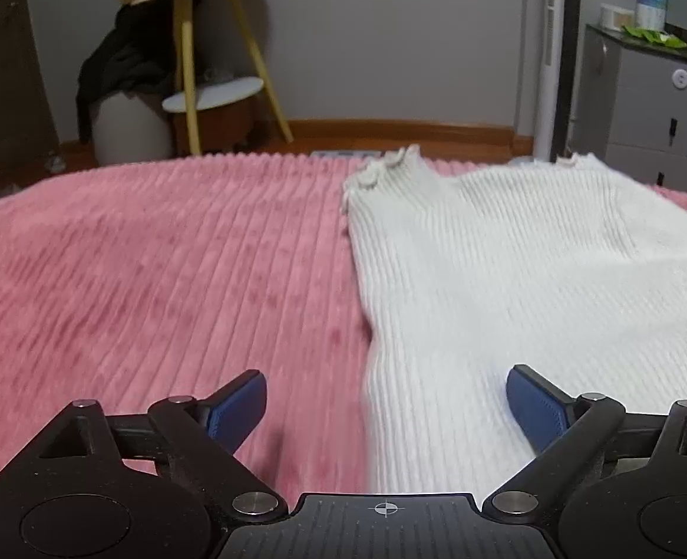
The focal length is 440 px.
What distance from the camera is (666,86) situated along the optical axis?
861mm

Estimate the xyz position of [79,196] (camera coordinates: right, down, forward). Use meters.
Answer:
(-0.267, -0.081, 0.382)

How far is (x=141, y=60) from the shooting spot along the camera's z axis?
134.3 cm

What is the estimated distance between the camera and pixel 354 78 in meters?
1.554

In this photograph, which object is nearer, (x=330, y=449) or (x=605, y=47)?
(x=330, y=449)

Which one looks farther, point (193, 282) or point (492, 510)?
point (193, 282)

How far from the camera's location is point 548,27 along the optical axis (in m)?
1.039

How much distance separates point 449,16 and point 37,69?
211.6cm

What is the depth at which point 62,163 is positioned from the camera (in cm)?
194.6

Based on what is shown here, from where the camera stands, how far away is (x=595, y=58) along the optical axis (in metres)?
1.035

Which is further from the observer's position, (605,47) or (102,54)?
(102,54)

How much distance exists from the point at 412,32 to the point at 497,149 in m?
0.539

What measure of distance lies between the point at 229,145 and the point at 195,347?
153.3 centimetres

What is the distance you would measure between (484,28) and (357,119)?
0.605 metres

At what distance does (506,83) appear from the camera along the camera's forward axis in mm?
1424

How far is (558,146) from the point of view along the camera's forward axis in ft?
4.070

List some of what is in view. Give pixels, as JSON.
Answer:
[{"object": "white ribbed knit garment", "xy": [535, 280]}]

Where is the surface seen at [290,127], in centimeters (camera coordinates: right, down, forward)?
(-22.1, -61.4, 171.2)
